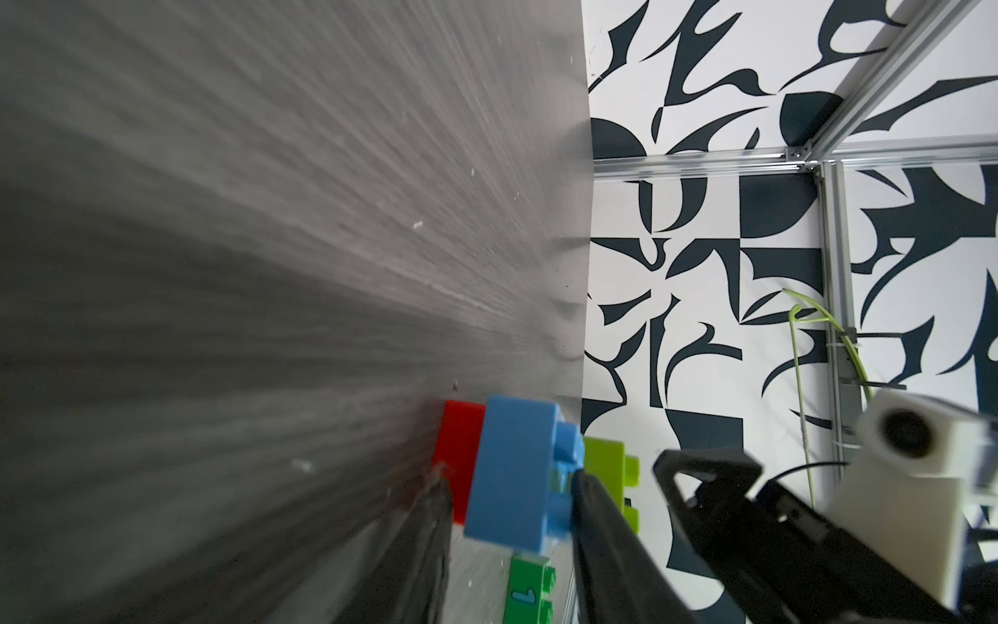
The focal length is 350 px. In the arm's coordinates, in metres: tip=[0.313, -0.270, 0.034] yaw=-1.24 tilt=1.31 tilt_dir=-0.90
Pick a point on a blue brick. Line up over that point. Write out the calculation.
Blue brick: at (512, 475)
Spot straight below the gripper: (467, 489)
Error right in the picture ~ -0.008 m (as if seen from straight overhead; perspective puts the point's pixel right of the landing spot)
Error up in the picture ~ 0.011 m
Picture right, in the arm's axes = (cos(yaw), sin(yaw)) = (cos(-1.24), sin(-1.24)) = (0.325, -0.946)
Picture up, in the arm's axes = (-sin(yaw), cos(yaw)) = (0.946, 0.325)
Move = error right * picture right + error up * picture up = -0.008 * (0.325, -0.946) + 0.011 * (0.946, 0.325) = (0.008, 0.011) m
Goal = tip + move = (0.313, -0.270) + (0.008, 0.011) = (0.321, -0.259) m
Length of the move = sqrt(0.008**2 + 0.011**2) = 0.014 m
Lined up before moving (within 0.02 m)? 0.014 < 0.02, so yes
